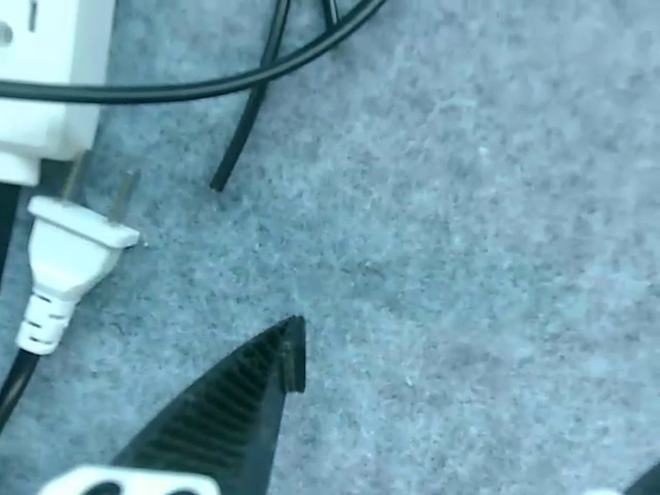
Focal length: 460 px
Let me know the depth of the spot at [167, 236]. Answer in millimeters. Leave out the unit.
124
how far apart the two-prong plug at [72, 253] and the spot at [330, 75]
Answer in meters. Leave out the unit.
0.078
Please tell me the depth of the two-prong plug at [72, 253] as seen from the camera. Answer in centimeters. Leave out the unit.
11.3
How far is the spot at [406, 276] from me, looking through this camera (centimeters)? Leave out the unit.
12.6
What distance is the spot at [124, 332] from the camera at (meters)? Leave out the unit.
0.126
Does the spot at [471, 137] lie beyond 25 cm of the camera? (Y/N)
N
